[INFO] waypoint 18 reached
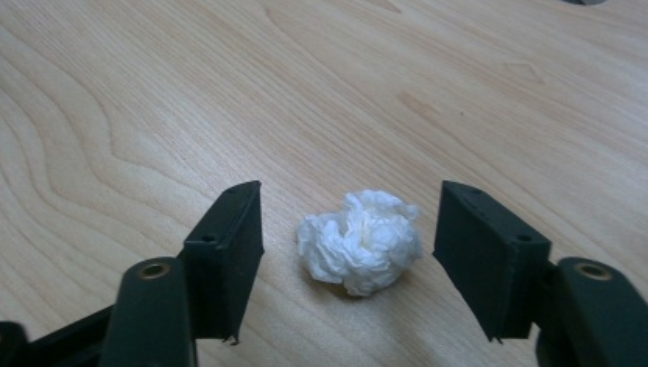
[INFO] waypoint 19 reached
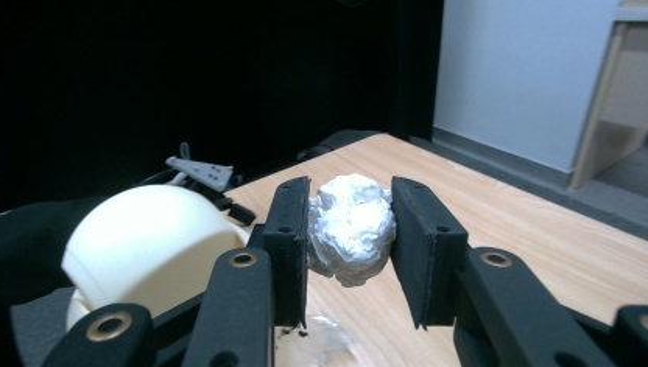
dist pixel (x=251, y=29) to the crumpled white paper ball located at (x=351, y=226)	125.7 centimetres
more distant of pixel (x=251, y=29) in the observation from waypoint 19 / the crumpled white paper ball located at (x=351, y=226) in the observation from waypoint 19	Pixel (x=251, y=29) in the observation from waypoint 19
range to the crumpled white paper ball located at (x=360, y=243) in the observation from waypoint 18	10.0 centimetres
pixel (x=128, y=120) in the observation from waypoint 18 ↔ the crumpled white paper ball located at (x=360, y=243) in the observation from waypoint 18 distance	11.6 centimetres
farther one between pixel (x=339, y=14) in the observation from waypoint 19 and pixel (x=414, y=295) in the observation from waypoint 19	Pixel (x=339, y=14) in the observation from waypoint 19
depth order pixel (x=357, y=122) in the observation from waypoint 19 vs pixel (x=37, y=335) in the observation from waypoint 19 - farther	Pixel (x=357, y=122) in the observation from waypoint 19
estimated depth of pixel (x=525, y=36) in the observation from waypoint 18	18.5 centimetres
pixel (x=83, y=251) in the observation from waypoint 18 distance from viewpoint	11.9 centimetres
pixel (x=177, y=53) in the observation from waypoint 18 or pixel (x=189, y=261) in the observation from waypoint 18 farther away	Pixel (x=177, y=53) in the observation from waypoint 18
